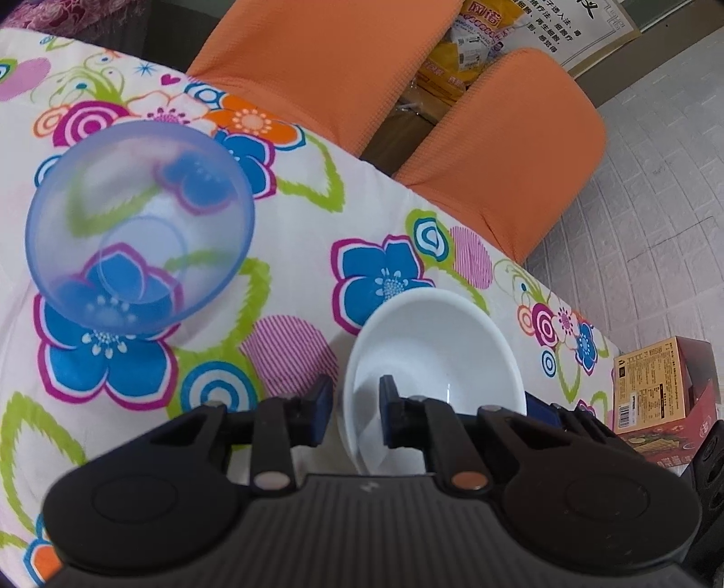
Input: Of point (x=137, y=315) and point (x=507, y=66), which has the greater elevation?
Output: Point (x=507, y=66)
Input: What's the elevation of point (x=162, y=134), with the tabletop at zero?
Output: Around 38 mm
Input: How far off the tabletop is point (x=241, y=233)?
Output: Around 41 mm
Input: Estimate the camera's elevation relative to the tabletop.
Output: Around 157 mm
